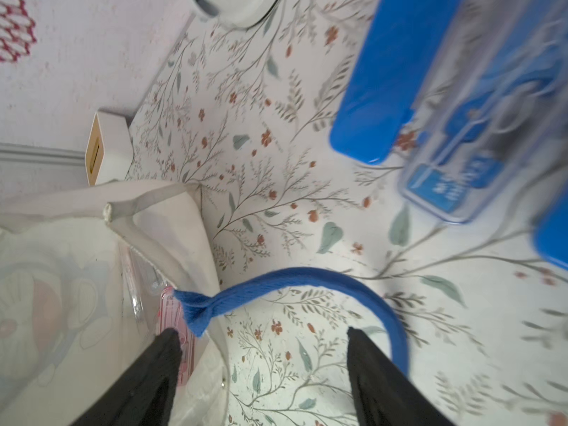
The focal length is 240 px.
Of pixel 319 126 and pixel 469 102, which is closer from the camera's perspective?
pixel 469 102

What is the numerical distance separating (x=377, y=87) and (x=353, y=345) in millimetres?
164

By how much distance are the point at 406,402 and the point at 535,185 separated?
0.15 m

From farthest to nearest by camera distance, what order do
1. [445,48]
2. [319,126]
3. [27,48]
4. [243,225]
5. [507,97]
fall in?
[27,48] > [243,225] > [319,126] > [445,48] > [507,97]

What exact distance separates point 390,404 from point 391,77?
18.1 centimetres

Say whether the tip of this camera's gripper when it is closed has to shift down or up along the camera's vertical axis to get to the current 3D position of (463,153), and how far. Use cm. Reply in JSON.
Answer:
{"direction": "up", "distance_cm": 8.3}

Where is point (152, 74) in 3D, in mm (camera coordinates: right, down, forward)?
(-269, -264, 460)

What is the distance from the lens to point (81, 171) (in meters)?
0.67

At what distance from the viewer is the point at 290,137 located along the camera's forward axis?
0.25m

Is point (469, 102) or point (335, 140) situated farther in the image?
point (335, 140)

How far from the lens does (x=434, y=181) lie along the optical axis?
0.535 feet

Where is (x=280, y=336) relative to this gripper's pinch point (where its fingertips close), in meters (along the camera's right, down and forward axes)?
(0.003, 0.081, 0.177)

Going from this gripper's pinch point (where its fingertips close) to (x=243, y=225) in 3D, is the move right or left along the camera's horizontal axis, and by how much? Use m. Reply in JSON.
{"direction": "left", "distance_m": 0.045}

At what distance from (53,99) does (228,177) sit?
479 mm

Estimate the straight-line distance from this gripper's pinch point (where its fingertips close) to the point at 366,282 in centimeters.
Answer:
13.7

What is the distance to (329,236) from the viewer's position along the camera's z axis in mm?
228

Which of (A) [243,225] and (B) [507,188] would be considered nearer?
(B) [507,188]

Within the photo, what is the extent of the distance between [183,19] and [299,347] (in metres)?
0.48

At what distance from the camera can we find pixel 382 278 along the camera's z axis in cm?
20.1

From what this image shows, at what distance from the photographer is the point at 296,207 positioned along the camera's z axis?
249mm

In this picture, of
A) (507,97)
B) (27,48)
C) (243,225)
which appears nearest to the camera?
(507,97)

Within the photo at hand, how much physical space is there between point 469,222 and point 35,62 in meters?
0.66

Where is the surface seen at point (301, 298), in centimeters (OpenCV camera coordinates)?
(1.7, 8.3, 25.2)

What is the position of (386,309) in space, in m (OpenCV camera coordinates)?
(0.075, 0.066, 0.184)

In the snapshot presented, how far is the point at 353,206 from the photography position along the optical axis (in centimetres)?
21.3

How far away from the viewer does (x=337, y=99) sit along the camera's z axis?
21.7 centimetres

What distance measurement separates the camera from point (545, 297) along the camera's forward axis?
0.15 meters
